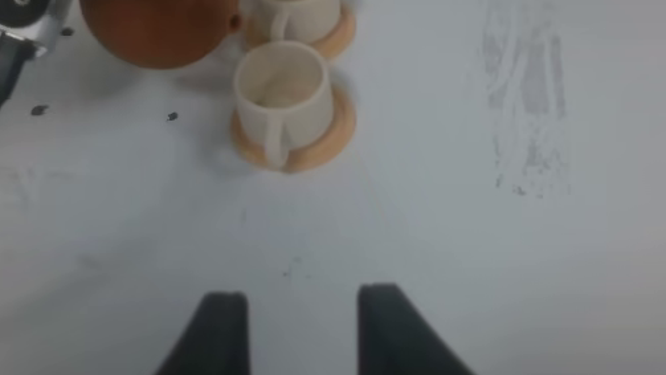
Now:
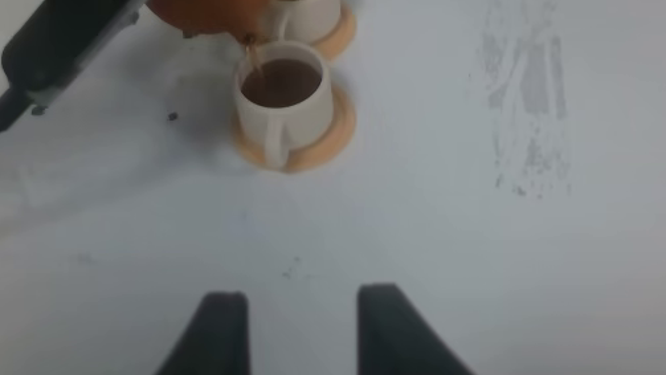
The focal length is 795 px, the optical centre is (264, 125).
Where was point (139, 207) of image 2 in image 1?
[139, 207]
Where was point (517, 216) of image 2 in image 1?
[516, 216]
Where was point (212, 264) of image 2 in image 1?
[212, 264]
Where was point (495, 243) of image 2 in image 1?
[495, 243]
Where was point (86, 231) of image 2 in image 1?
[86, 231]
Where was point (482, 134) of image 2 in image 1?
[482, 134]
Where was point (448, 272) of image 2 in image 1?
[447, 272]
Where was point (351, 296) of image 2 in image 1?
[352, 295]
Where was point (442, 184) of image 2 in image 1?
[442, 184]
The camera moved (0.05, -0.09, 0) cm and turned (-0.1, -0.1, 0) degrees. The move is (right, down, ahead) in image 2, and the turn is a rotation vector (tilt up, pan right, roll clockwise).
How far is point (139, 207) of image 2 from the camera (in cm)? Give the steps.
Same point in image 1: (139, 207)
Lens distortion: small
Corrected for the turn = (139, 207) rotated by (0.1, 0.1, 0) degrees = (140, 206)
Parallax in x = 140 − 139 = 1 px, too small to triangulate
Depth by eye ≈ 44.3 cm
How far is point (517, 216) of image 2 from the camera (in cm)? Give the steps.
Same point in image 1: (516, 216)
Lens distortion: small
Corrected for the turn = (516, 216) rotated by (0.1, 0.1, 0) degrees = (517, 215)
Parallax in y = 215 − 216 = -1 px, too small to triangulate
Depth by eye ≈ 41.1 cm
